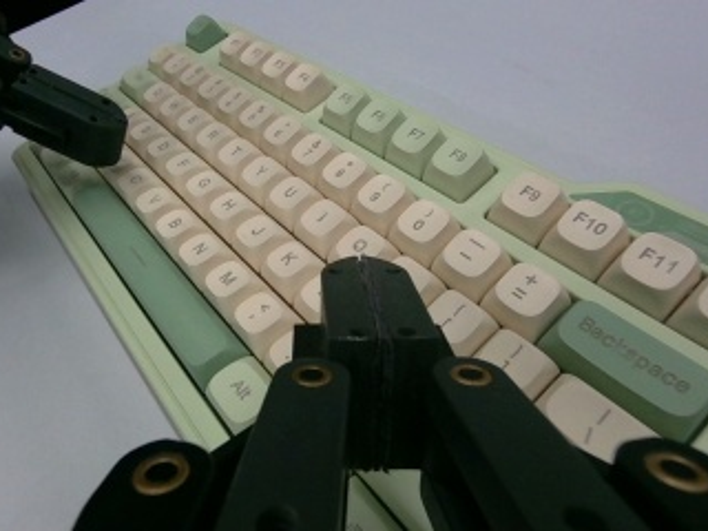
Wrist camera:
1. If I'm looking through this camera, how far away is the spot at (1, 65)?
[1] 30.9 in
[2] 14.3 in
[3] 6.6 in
[3] 6.6 in
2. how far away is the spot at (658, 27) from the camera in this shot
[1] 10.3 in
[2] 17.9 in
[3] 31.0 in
[1] 10.3 in
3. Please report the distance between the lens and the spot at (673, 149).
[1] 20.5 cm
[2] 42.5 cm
[1] 20.5 cm
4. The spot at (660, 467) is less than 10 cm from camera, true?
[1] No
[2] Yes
[2] Yes
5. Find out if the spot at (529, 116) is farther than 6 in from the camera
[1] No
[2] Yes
[2] Yes
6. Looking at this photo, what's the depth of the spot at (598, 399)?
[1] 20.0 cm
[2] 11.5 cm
[2] 11.5 cm
